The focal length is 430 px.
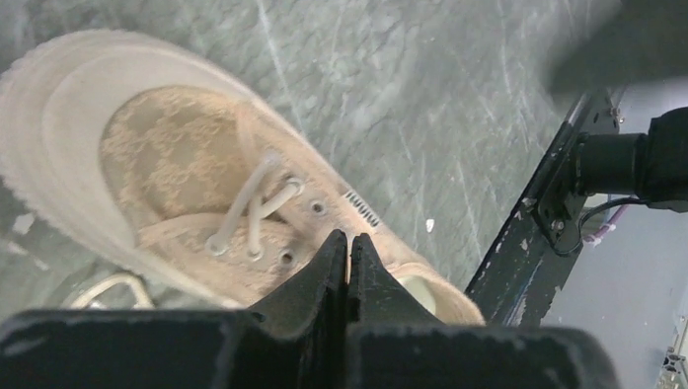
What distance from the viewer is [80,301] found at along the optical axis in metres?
0.197

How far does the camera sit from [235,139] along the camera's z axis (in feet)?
0.647

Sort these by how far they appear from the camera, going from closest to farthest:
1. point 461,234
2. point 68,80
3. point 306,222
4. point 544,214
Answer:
1. point 68,80
2. point 306,222
3. point 461,234
4. point 544,214

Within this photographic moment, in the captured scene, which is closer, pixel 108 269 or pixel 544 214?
pixel 108 269

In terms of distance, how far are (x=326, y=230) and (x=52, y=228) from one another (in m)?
0.118

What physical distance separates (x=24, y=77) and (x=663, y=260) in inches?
31.45

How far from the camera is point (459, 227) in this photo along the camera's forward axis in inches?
13.58

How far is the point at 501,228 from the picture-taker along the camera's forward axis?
1.269 feet

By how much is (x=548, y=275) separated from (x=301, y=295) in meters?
0.405

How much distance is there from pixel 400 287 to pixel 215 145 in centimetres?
12.9

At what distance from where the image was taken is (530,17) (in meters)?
0.393

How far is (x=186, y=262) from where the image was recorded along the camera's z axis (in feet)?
0.575

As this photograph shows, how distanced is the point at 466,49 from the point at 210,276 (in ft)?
0.884

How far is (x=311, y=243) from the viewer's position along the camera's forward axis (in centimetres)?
19.8

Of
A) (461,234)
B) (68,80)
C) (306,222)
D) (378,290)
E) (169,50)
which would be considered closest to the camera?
(378,290)

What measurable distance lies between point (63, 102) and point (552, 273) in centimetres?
43.4

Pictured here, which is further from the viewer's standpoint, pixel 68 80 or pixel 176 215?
pixel 176 215

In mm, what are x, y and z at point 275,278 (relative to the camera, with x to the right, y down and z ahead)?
(-30, 38, 193)

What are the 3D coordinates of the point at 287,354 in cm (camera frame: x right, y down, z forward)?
(-0.6, 1.7, 4.5)

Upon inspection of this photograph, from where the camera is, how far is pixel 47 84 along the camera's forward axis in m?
0.145

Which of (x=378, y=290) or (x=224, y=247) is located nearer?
(x=378, y=290)

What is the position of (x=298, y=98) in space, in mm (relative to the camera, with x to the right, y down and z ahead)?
(-27, -57, 255)

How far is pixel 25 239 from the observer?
18.5cm
